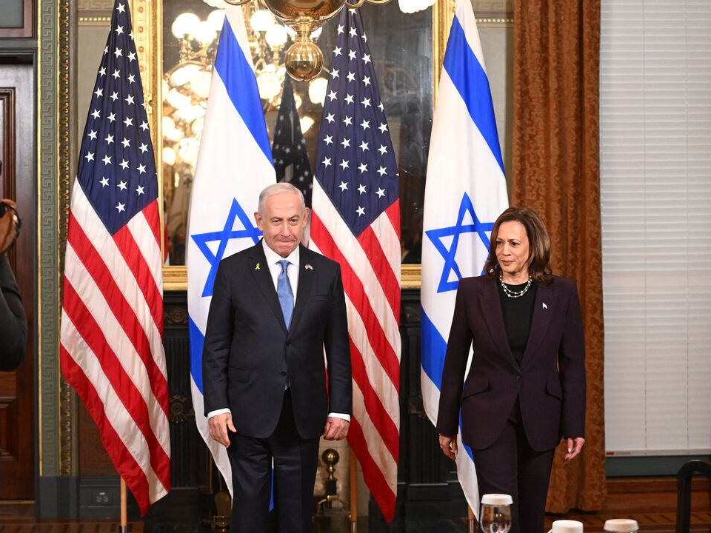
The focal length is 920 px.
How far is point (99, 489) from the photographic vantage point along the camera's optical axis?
5134 mm

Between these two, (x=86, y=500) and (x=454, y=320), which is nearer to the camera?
(x=454, y=320)

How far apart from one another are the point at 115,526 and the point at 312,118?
250 cm

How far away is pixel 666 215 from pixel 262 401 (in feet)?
9.99

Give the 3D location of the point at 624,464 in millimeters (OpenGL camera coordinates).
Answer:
(1604, -1182, -5587)

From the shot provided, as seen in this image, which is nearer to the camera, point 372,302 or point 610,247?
point 372,302

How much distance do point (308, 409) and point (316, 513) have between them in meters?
1.60

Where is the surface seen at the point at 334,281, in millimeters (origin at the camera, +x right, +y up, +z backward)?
(-88, -63, -3809)

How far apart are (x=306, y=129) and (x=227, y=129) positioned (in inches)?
27.1

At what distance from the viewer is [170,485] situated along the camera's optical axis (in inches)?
198

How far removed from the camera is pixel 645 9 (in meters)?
5.55

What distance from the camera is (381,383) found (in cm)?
462

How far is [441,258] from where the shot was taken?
465 cm

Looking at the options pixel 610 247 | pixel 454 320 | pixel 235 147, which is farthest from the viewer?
pixel 610 247

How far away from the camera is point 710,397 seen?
18.4 feet

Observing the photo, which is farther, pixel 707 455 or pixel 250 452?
pixel 707 455

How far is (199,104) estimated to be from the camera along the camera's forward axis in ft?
16.8

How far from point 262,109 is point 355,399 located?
1559mm

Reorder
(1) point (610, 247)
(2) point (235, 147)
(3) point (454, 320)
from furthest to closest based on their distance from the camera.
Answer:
(1) point (610, 247)
(2) point (235, 147)
(3) point (454, 320)

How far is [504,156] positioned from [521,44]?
640 millimetres

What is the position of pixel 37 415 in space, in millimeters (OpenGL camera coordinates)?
(-1793, -842, -5116)

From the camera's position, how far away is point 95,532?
15.9 ft

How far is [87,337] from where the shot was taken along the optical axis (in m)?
4.47
